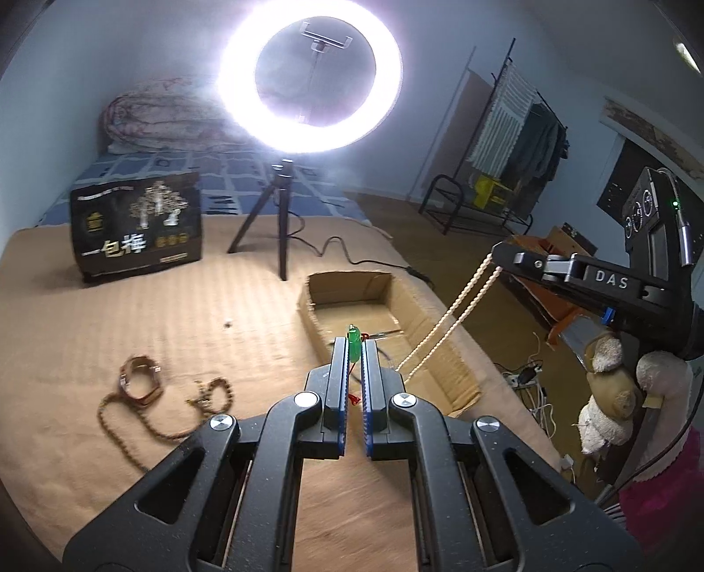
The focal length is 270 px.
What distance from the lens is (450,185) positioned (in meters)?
2.17

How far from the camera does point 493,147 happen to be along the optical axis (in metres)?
1.73

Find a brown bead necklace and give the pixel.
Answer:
[145, 422]

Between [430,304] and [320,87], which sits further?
[430,304]

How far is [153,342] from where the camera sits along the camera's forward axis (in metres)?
0.28

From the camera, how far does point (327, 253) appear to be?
581 mm

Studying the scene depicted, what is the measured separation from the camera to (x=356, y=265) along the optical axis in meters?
0.58

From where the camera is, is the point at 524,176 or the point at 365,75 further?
the point at 524,176

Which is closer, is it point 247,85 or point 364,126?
point 247,85

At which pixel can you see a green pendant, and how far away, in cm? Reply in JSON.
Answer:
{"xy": [354, 335], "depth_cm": 12.4}

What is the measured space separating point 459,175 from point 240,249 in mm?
2337

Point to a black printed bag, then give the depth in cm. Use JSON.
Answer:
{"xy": [136, 226], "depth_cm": 31.5}

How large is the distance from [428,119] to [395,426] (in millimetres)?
2275

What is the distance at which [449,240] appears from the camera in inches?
74.05

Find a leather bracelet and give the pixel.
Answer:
[138, 380]

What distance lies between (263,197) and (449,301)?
1.05 meters

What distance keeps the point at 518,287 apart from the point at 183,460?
185.6cm

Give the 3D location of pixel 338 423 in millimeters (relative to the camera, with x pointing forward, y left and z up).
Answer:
(73, 4, -44)

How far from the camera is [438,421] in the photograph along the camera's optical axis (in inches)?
2.68

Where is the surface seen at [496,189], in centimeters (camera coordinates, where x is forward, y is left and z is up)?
(199.9, -123.3, 75.0)

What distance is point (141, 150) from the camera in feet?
2.45

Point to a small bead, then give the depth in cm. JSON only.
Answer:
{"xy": [228, 324], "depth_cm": 35.0}

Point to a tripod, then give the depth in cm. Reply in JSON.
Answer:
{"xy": [281, 229], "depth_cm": 44.9}
